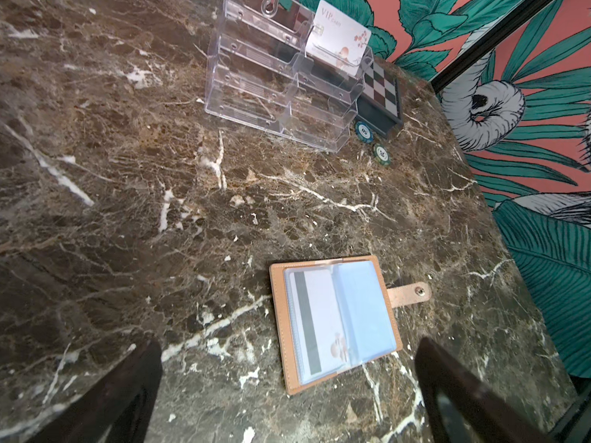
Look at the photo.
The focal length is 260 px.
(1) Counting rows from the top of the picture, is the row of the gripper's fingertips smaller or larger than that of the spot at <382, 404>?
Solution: smaller
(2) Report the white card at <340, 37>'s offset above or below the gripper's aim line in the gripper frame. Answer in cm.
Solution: up: 11.8 cm
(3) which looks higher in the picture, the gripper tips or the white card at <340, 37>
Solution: the white card at <340, 37>
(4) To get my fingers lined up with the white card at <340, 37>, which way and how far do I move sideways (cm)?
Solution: right: 7.7 cm
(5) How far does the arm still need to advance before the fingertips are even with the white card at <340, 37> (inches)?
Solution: 13.0 in
